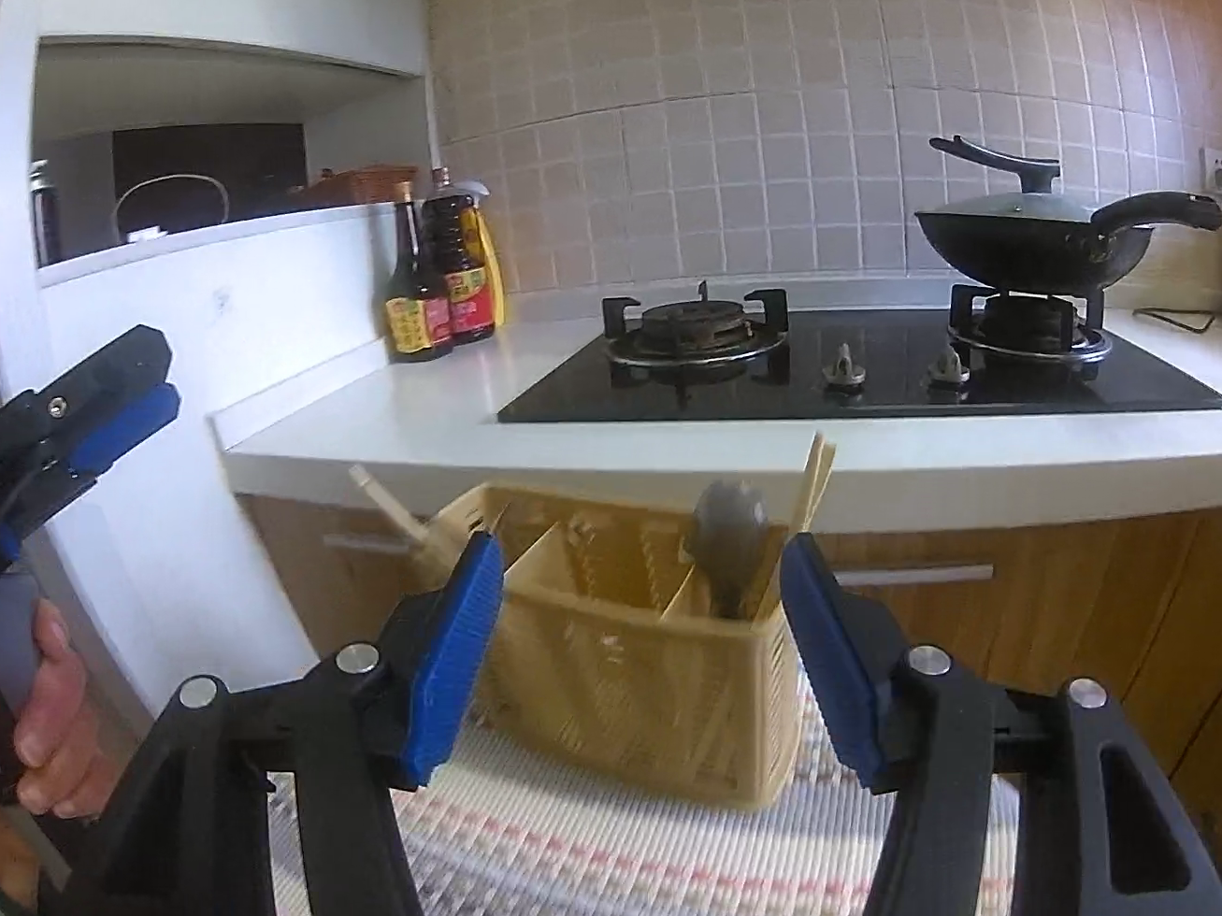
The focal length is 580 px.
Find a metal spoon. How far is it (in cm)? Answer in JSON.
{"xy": [726, 539], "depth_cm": 23.7}
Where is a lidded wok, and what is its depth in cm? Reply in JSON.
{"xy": [1030, 240], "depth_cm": 44.4}
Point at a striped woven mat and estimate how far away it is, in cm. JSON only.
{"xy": [648, 875], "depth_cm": 20.8}
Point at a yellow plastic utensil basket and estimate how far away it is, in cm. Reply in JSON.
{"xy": [648, 678], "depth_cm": 21.1}
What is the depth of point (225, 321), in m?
0.53
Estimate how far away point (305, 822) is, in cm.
4.3
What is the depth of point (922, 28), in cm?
67.7
